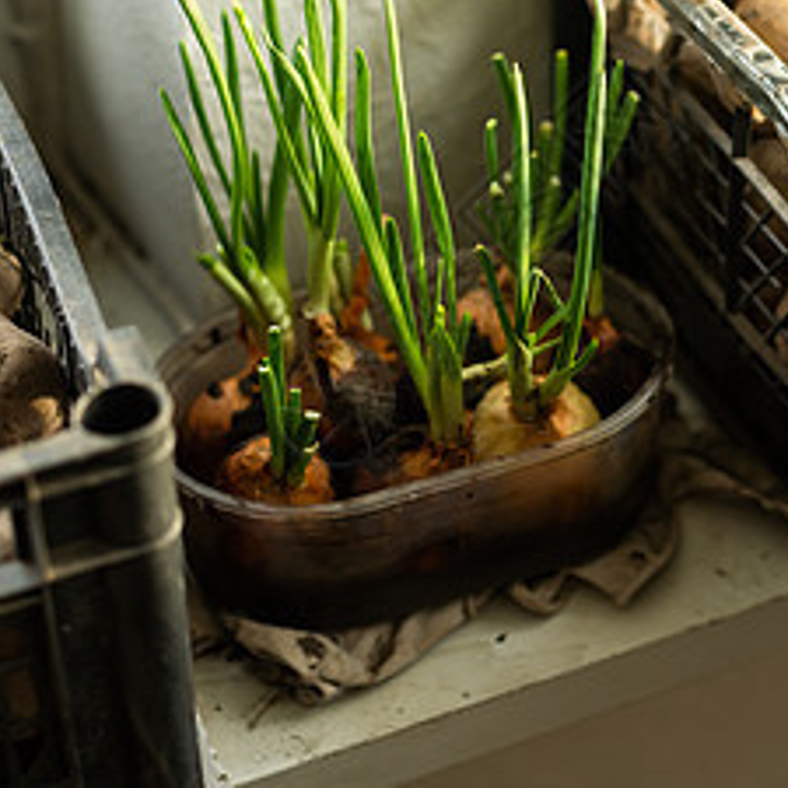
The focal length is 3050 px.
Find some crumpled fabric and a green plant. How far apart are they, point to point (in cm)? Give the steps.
Crumpled fabric: pixel (544, 597), depth ≈ 122.1 cm
Green plant: pixel (362, 187), depth ≈ 118.1 cm
Gap in the image plane ≈ 17.8 cm
Depth gap = 122.1 − 118.1 = 4.0 cm
Distance = √(gap in the image plane² + depth gap²) = √(17.8² + 4.0²) = 18.2 cm
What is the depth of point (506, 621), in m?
1.220
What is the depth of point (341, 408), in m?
1.198
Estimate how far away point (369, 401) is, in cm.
120.0
